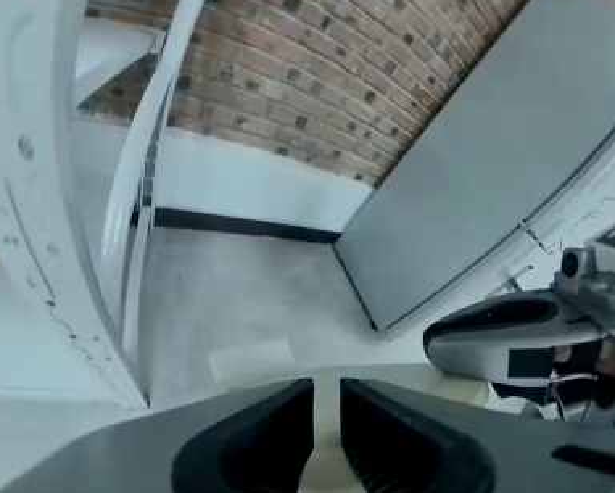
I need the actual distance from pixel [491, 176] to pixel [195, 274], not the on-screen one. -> about 994 mm
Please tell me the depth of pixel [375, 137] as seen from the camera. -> about 900 mm
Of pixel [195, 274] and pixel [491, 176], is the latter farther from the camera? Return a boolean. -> false
